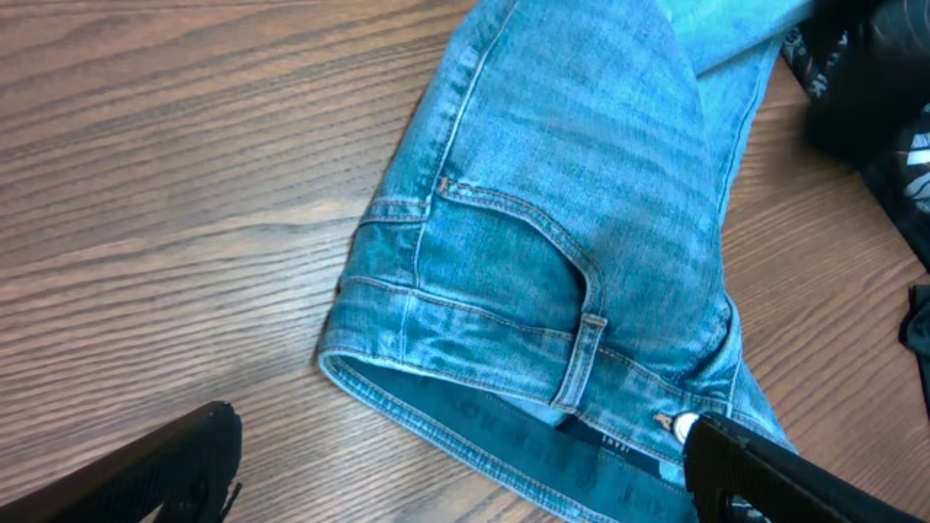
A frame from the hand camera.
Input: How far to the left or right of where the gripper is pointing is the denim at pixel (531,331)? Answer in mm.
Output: Right 33 mm.
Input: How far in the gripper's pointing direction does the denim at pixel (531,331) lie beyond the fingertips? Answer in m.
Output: 0.126 m.
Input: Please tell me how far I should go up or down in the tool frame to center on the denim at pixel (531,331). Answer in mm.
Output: Down 63 mm.
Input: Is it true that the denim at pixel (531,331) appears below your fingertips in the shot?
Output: No.
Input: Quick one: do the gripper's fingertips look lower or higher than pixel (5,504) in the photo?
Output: Higher.
